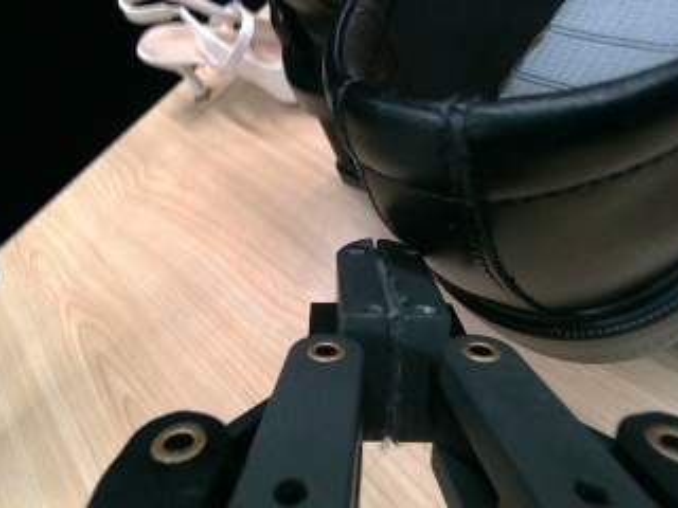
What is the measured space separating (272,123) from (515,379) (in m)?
0.362

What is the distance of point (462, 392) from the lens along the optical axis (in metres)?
0.066

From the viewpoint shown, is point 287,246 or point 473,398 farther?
point 287,246

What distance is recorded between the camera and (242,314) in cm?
29.7

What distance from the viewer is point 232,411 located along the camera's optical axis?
10.36 inches

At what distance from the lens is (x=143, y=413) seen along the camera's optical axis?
0.284m

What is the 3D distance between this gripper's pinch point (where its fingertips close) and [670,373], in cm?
16.5

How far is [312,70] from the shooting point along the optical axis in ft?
0.729

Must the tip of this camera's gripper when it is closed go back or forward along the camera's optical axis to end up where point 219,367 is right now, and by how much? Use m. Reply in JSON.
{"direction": "forward", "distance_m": 0.170}

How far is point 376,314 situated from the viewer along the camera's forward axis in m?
0.081

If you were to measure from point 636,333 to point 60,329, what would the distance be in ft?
1.237

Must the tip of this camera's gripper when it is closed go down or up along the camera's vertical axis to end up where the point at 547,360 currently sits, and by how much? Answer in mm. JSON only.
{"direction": "down", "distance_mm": 44}

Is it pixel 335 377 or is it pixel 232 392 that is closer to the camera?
pixel 335 377

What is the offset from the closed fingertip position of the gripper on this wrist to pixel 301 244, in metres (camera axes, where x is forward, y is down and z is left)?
(0.198, -0.013, 0.033)

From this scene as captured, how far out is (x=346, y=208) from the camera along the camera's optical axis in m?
0.313

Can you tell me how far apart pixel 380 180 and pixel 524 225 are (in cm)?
3.1

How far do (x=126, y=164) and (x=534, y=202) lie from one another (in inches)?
17.33

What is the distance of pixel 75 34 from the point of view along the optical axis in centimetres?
76.2

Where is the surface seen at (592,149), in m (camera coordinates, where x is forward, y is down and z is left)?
(0.060, -0.014, -0.033)

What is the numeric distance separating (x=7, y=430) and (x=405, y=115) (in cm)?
37.6

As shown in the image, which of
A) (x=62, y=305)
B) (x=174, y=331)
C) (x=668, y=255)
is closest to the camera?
(x=668, y=255)

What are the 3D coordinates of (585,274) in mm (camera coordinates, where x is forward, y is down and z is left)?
(106, 5, -57)

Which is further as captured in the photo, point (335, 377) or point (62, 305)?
point (62, 305)

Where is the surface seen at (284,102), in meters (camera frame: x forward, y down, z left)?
(0.400, -0.132, 0.047)

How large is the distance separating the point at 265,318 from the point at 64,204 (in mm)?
287

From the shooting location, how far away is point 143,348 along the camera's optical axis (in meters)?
0.313

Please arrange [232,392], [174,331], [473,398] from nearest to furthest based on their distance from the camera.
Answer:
[473,398], [232,392], [174,331]
